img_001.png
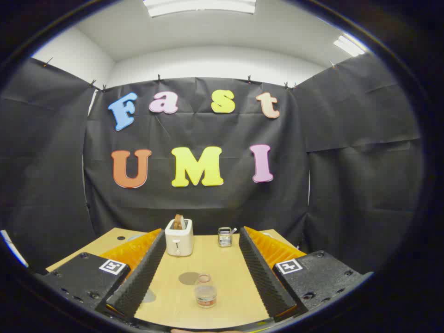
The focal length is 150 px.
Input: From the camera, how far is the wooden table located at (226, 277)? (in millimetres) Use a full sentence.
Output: The camera is separated from the wooden table located at (226, 277) by 425 mm.
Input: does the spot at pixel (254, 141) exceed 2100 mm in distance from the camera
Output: No
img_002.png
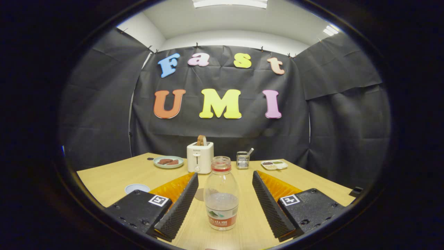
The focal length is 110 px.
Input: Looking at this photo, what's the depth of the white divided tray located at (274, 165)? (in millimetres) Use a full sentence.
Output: The z-distance from the camera to the white divided tray located at (274, 165) is 623 mm.
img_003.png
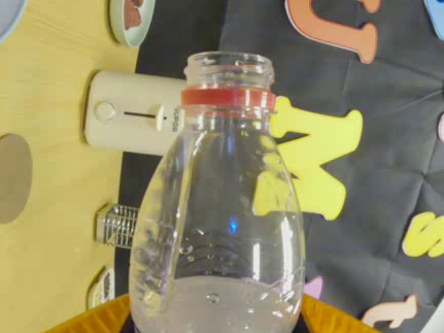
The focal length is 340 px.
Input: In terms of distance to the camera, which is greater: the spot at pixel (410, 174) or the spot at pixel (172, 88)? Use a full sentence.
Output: In this photo, of the spot at pixel (410, 174) and the spot at pixel (172, 88), the more distant one is the spot at pixel (410, 174).
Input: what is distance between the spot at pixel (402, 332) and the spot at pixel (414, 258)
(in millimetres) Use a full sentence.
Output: In the real scene, the spot at pixel (402, 332) and the spot at pixel (414, 258) are separated by 497 mm, point to point.
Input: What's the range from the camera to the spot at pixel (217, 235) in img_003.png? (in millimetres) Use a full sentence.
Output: Along the camera's viewing axis, the spot at pixel (217, 235) in img_003.png is 97 mm out.
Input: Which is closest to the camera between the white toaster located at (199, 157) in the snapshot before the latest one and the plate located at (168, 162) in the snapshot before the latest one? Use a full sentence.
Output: Depth-wise, of the white toaster located at (199, 157) in the snapshot before the latest one and the plate located at (168, 162) in the snapshot before the latest one, the nearer is the white toaster.
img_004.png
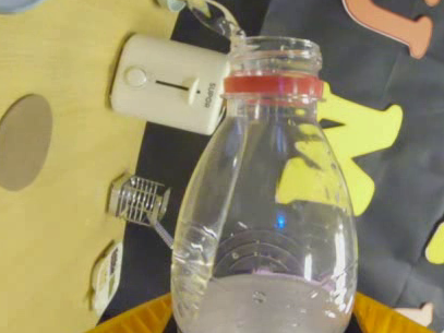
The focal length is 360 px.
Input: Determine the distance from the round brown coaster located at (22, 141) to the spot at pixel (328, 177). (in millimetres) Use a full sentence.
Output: The distance from the round brown coaster located at (22, 141) to the spot at pixel (328, 177) is 288 mm.
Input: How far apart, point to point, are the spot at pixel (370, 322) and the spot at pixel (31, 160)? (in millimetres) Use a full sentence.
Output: The actual distance between the spot at pixel (370, 322) and the spot at pixel (31, 160) is close to 325 mm.
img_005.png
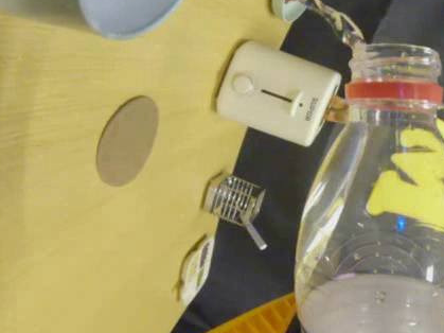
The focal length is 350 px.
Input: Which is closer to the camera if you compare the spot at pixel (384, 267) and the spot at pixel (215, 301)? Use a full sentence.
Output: Of the spot at pixel (384, 267) and the spot at pixel (215, 301), the lower depth value goes to the spot at pixel (384, 267).
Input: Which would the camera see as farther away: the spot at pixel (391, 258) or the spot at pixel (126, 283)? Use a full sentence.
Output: From the camera's viewpoint, the farther of the spot at pixel (391, 258) and the spot at pixel (126, 283) is the spot at pixel (126, 283).
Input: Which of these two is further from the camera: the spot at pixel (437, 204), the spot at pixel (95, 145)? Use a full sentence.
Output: In this photo, of the spot at pixel (437, 204) and the spot at pixel (95, 145), the more distant one is the spot at pixel (95, 145).
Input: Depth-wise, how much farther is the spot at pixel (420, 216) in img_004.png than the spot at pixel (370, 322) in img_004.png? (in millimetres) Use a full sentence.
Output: The depth offset of the spot at pixel (420, 216) in img_004.png relative to the spot at pixel (370, 322) in img_004.png is 889 mm.
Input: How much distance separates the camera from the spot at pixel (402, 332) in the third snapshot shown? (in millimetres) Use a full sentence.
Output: The camera is separated from the spot at pixel (402, 332) in the third snapshot shown by 1208 mm.
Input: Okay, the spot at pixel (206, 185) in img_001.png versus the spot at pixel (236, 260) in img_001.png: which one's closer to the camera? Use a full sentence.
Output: Checking the spot at pixel (206, 185) in img_001.png against the spot at pixel (236, 260) in img_001.png, the one with less depth is the spot at pixel (236, 260) in img_001.png.
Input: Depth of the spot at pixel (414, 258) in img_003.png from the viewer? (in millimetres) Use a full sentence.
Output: Relative to the camera, the spot at pixel (414, 258) in img_003.png sits at a depth of 1088 mm.
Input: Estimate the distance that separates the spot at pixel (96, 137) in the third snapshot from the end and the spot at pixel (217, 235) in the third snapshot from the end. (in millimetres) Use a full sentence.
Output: Going straight from the spot at pixel (96, 137) in the third snapshot from the end to the spot at pixel (217, 235) in the third snapshot from the end covers 409 mm.
